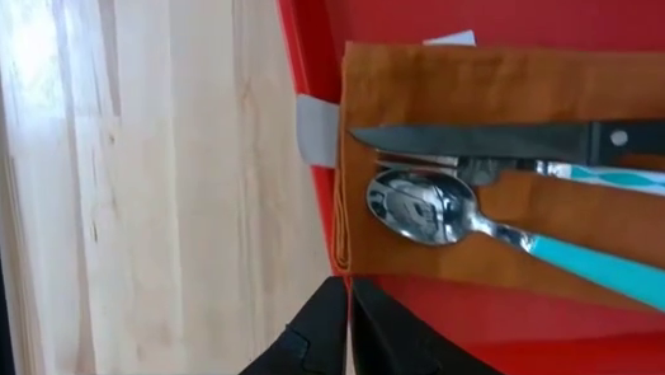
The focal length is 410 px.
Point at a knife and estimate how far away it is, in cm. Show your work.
Pixel: (584, 143)
Opposite edges: (534, 124), (534, 159)
Apparent span = 159 - 124 = 35 px
Physical span ≈ 1.4 cm
Distance from the camera = focal length · physical span / apparent span = 410 · 1.4 / 35 = 16.4 cm
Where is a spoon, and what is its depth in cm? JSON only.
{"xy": [423, 204], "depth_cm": 19.2}
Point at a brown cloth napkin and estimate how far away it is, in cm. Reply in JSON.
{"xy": [411, 84], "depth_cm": 18.9}
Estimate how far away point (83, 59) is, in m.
0.288
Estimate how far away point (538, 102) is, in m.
0.184
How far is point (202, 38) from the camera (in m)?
0.257
